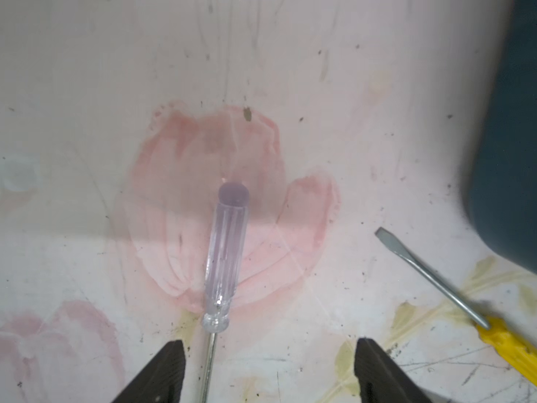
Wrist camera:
Input: Operator check: the screwdriver at column 515, row 349 left or right of TCP? Reply in plain English.
Output: From what I can see, right.
Input: What is the distance between the camera and the screwdriver at column 515, row 349? (Unit: inches) Reply in plain English.
Output: Depth: 5.9 inches.
